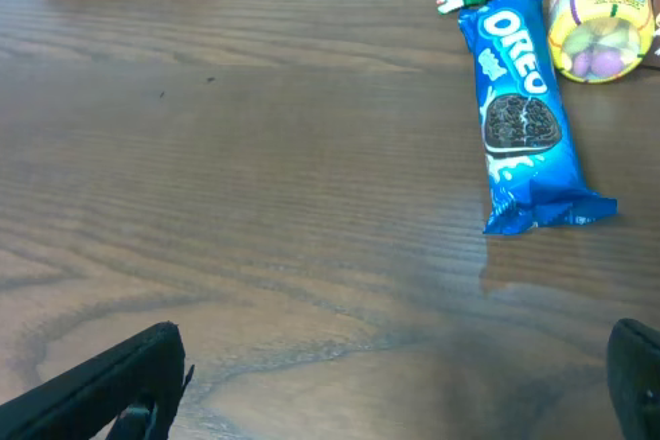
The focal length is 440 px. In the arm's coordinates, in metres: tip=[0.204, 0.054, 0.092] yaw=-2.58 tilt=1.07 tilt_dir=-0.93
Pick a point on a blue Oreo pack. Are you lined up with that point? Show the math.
Blue Oreo pack: pixel (543, 197)
Going straight down, the gripper lands at: (425, 430)
Error right in the image ~ 0.060 m
Error up in the image ~ 0.088 m
Image right, in the arm's axes = (cos(yaw), sin(yaw)) = (cos(-2.58), sin(-2.58)) = (-0.846, -0.533)
Image up, in the arm's axes = (-sin(yaw), cos(yaw)) = (0.533, -0.846)
Move = error right * image right + error up * image up = 0.060 * (-0.846, -0.533) + 0.088 * (0.533, -0.846) = (-0.004, -0.106) m
Target = tip + move = (0.204, 0.054) + (-0.004, -0.106) = (0.200, -0.052) m
Length of the move = sqrt((-0.004)**2 + (-0.106)**2) = 0.106 m
Lined up (within 0.02 m)? 0.106 >= 0.02, so no
